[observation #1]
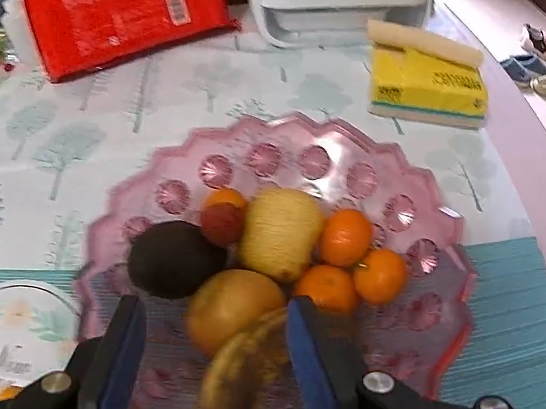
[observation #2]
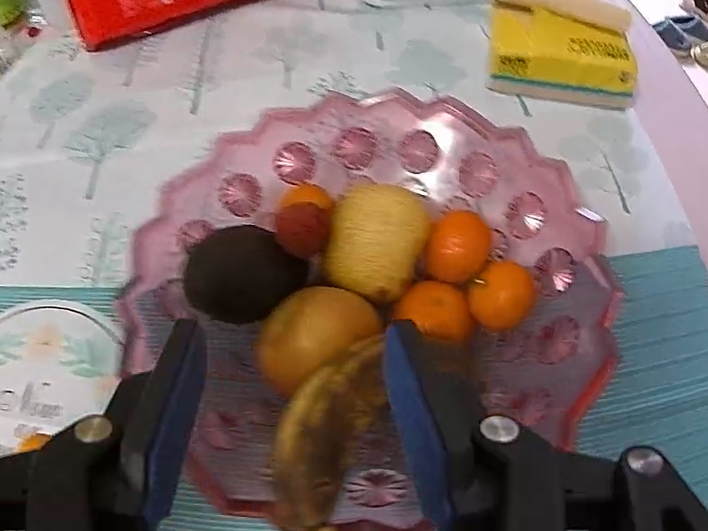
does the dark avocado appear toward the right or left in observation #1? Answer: left
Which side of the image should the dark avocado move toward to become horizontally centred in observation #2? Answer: right
